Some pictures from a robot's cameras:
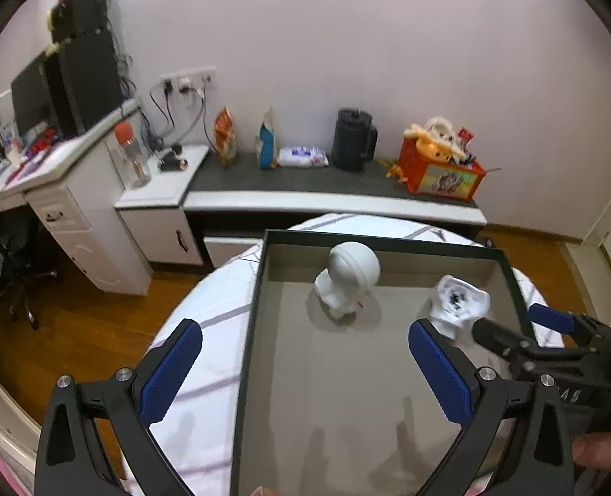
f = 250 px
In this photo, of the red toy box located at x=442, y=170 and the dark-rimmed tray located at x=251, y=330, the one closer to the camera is the dark-rimmed tray.
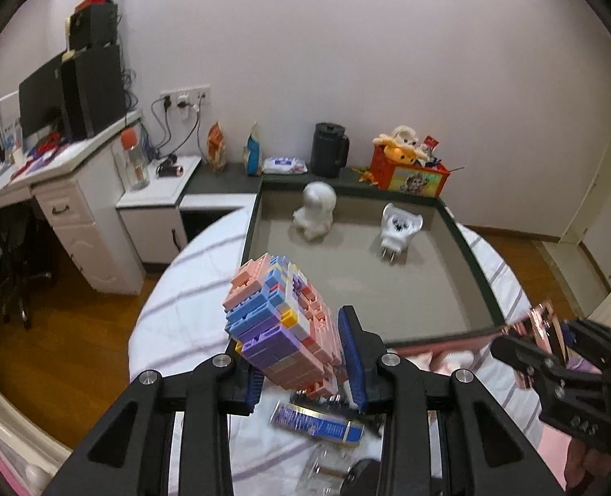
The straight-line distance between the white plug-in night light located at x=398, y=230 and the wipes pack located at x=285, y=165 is 34.2 in.
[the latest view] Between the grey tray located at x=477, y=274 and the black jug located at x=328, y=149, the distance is 34.2 in.
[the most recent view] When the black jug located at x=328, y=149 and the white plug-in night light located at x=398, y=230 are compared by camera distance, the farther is the black jug.
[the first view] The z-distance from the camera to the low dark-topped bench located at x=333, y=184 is 35.0 in.
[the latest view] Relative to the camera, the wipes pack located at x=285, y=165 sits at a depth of 42.8 in.
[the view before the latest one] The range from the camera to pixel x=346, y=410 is 7.1 in.
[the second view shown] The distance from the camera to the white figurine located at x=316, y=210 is 12.4 in.
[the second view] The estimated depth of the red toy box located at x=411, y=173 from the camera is 38.8 in.
